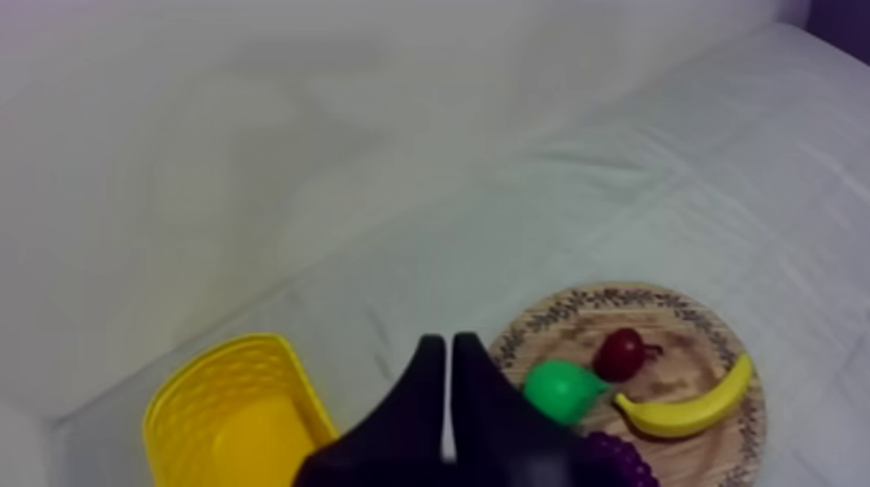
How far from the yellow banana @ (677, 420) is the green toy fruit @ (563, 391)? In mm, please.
approx. 122 mm
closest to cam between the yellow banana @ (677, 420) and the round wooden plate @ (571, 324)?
the yellow banana
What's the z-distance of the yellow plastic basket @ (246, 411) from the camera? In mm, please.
approx. 548 mm
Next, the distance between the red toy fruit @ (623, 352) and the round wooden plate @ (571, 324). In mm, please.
approx. 83 mm
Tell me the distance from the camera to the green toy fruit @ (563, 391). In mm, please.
approx. 453 mm
